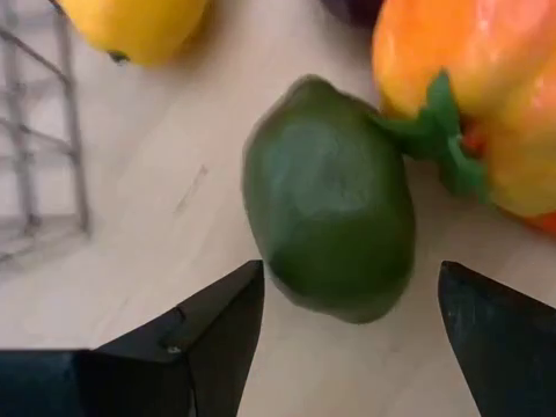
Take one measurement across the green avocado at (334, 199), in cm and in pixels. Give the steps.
Real span ≈ 4.6 cm
Endpoints: (248, 217), (406, 184)
Apparent span = √((406 − 248)² + (217 − 184)²) = 161 px
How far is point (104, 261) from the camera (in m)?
0.15
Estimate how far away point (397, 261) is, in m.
0.10
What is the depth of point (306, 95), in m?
0.10
